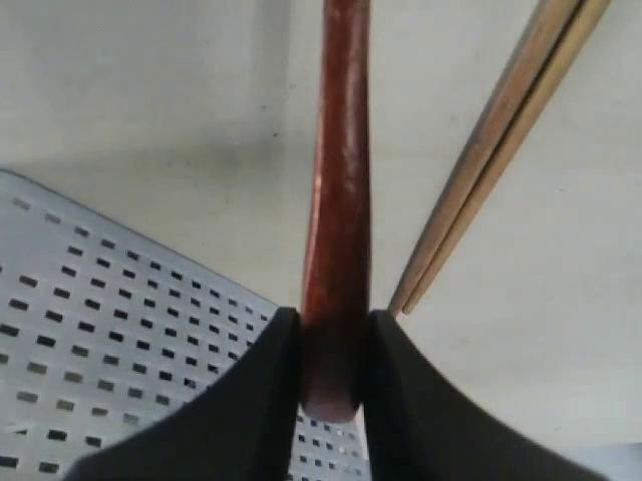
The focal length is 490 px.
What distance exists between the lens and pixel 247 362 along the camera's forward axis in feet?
0.291

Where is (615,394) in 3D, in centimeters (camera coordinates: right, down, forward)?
(22.0, 12.9, 37.1)

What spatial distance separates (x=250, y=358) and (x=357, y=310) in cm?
2.9

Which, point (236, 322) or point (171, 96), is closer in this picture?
point (171, 96)

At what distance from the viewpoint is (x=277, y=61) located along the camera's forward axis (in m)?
0.126

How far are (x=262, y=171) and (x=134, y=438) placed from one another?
10.4 cm

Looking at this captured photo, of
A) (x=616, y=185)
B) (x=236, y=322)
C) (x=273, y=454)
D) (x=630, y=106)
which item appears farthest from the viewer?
(x=236, y=322)

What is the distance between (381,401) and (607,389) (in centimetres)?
34.7

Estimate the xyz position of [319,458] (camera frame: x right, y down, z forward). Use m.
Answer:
(0.000, 0.098, 0.206)

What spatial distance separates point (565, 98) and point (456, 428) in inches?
4.31

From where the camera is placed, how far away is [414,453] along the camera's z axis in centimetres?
6.1

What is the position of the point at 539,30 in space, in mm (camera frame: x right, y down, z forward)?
(54, -47, 123)

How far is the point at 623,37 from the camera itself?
12.7 cm

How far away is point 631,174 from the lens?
0.171m

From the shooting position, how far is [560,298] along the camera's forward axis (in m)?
0.240

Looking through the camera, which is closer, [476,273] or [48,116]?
[48,116]

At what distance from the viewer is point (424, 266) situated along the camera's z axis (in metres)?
0.203

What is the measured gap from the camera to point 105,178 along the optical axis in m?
0.155

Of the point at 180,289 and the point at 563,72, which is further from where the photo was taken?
the point at 180,289

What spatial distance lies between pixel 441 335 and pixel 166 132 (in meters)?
0.187

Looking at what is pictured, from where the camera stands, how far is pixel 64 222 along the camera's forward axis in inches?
6.25

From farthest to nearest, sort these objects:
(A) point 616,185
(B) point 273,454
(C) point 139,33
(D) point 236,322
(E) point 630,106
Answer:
(D) point 236,322
(A) point 616,185
(E) point 630,106
(C) point 139,33
(B) point 273,454

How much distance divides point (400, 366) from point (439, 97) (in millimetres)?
81
